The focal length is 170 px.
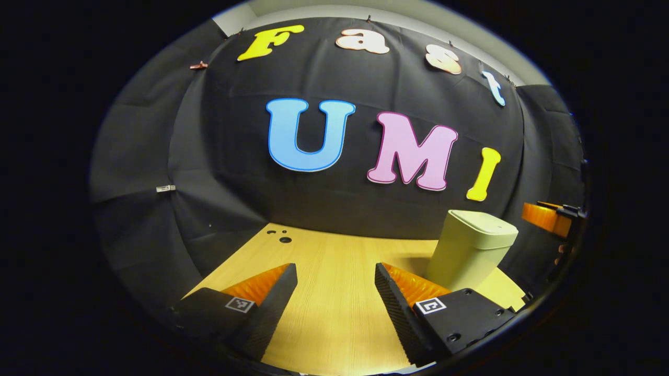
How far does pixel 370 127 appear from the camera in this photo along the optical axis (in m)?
0.579

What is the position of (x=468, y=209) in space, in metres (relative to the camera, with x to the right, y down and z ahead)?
(0.670, 0.101, 0.641)

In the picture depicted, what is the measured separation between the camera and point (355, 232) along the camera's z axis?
0.761 m

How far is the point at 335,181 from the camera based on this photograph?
2.146ft

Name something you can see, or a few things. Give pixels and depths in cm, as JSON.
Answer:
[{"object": "bin", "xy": [471, 251], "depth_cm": 27.2}]

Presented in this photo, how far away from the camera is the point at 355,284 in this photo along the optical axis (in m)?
0.452

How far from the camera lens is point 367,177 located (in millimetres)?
640

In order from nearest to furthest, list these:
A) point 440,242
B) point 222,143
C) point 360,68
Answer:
point 440,242 → point 360,68 → point 222,143

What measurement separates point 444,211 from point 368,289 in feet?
1.718

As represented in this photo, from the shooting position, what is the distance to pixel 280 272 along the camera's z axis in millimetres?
131

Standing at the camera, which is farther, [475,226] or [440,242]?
[440,242]

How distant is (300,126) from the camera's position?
1.907 ft

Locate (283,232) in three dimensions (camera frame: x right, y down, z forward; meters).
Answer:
(-0.245, 0.213, 0.737)

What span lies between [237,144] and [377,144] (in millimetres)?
573

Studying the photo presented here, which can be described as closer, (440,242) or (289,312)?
(289,312)

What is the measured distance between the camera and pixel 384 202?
0.678 meters

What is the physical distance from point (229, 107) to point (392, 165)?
2.482ft

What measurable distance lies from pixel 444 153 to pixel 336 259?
659mm
